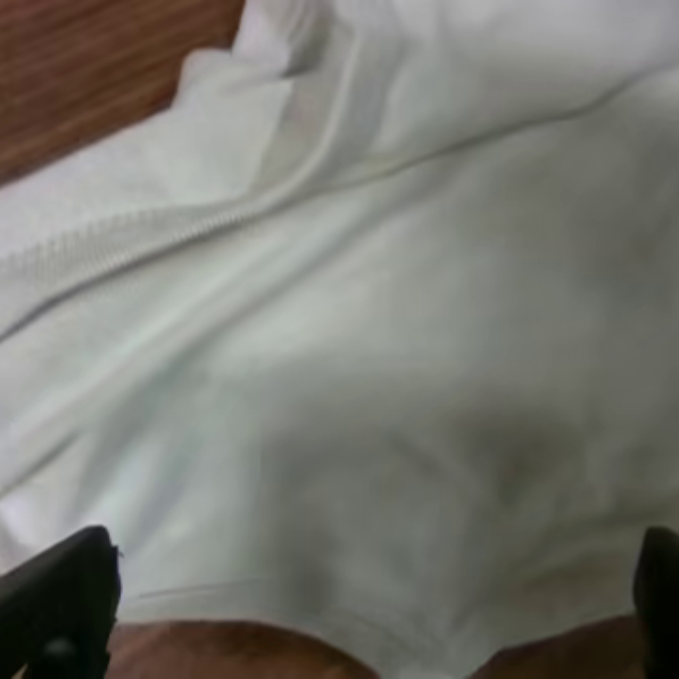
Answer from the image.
Seen from the wrist camera, the white cloth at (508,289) is offset from the fingertips by 3.3 cm to the right.
